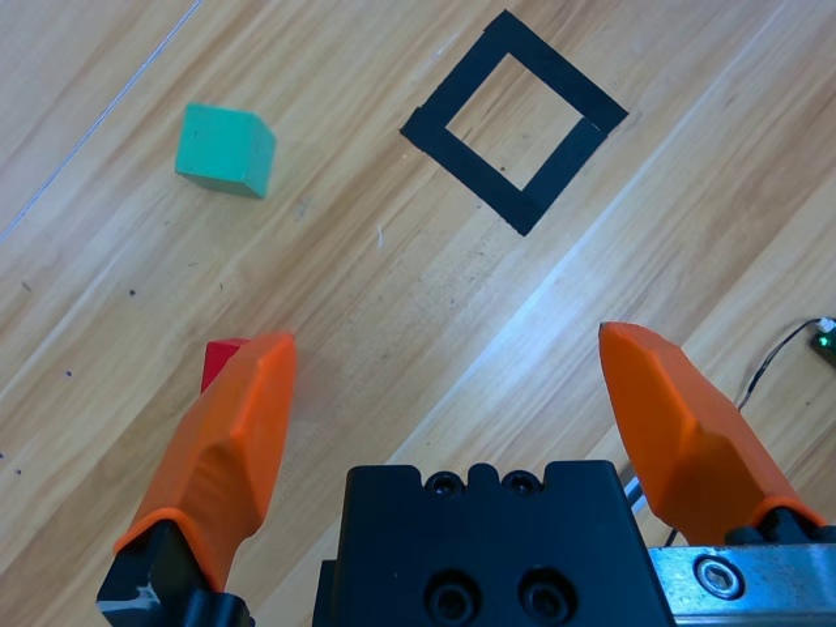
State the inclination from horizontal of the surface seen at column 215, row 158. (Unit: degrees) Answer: 1 deg.
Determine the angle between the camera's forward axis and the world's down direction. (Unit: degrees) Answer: 2 deg.
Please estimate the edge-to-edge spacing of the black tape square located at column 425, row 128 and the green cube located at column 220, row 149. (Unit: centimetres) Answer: 8 cm.
